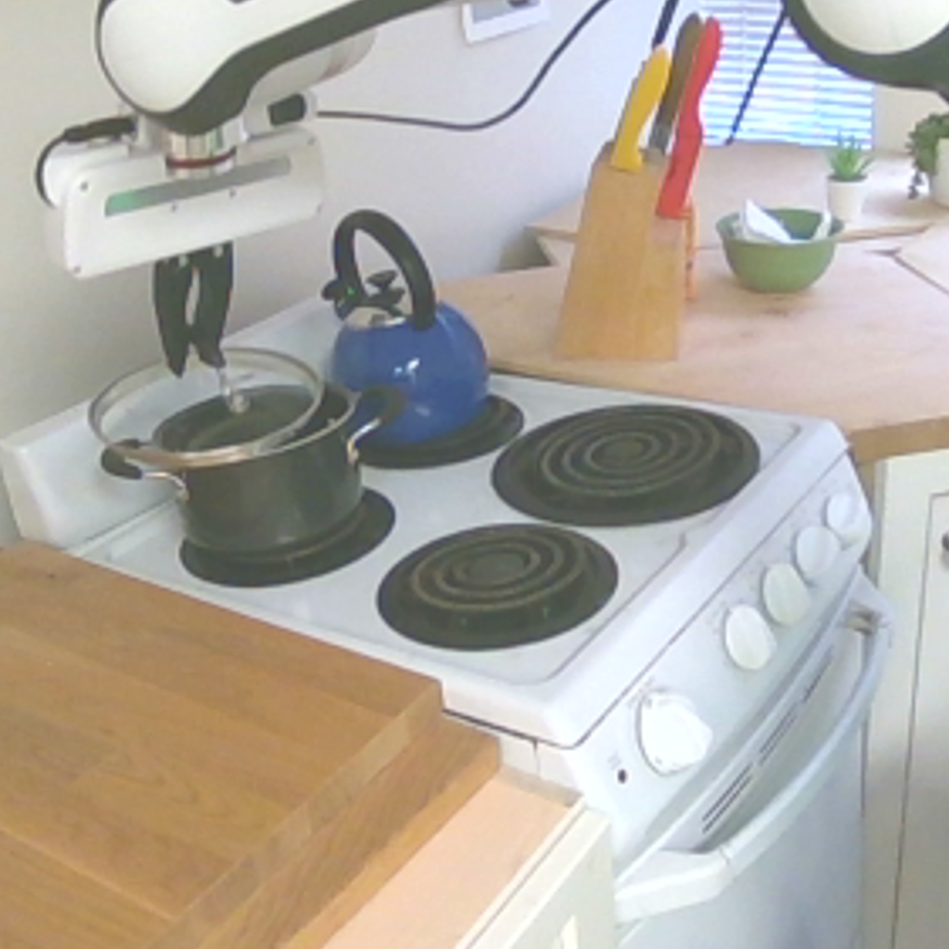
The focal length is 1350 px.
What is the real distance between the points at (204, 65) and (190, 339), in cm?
29.3
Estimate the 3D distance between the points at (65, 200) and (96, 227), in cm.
2.8
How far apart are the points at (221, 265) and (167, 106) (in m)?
0.233
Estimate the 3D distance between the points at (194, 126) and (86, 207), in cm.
15.1
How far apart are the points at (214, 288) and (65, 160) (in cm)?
14.7
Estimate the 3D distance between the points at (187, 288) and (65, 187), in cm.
12.5
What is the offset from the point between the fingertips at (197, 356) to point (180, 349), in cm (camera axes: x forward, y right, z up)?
-1.0, -1.0, 0.4
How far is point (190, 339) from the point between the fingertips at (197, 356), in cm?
2.6
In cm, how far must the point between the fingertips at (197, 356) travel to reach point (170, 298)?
5.7
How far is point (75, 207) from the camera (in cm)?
84.7
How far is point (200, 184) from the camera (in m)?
0.903
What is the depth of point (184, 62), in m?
0.704
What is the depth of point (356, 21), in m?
0.666
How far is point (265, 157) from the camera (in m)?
0.926
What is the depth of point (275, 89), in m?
0.760
